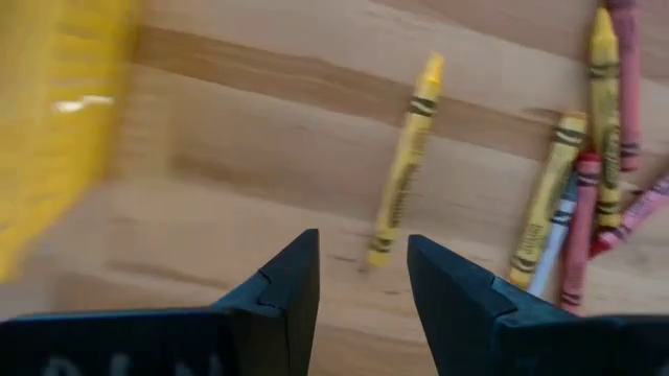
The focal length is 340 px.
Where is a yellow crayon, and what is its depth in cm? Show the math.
Position in the image: (408, 161)
Endpoints: (375, 267), (438, 55)
Span in the image = sqrt((438 - 375)^2 + (267 - 55)^2) = 221 px
Real span ≈ 9.6 cm
Distance from the camera = focal length * real span / span in the image = 340 * 9.6 / 221 = 14.8 cm
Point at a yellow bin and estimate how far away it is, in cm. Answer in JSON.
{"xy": [66, 37], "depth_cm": 12.1}
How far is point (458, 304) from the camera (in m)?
0.073
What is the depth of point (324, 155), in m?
0.144
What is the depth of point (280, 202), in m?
0.148
